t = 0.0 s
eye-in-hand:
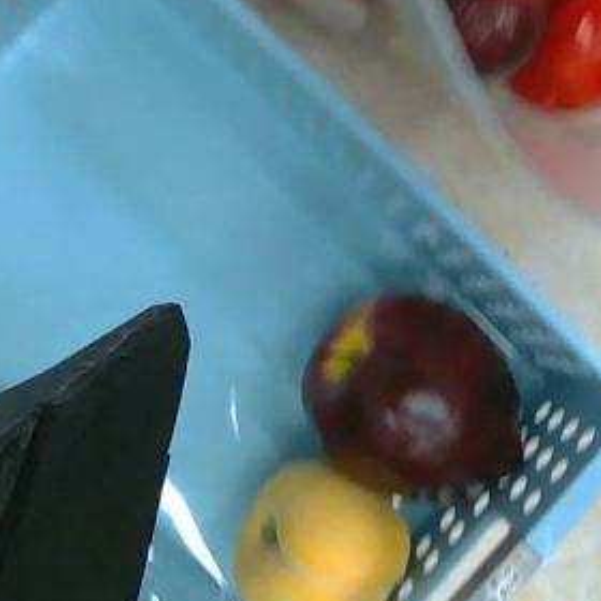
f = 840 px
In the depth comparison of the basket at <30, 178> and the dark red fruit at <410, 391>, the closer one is the dark red fruit.
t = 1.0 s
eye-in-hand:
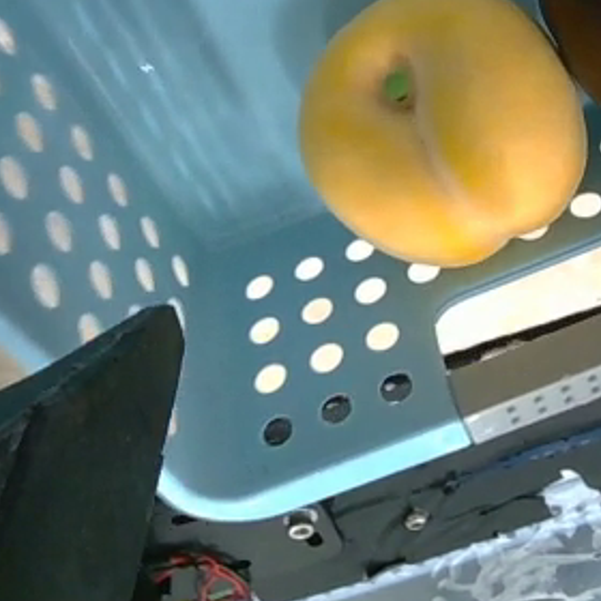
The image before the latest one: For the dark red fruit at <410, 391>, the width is 8.2 cm.
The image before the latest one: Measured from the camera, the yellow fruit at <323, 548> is 30.2 cm away.
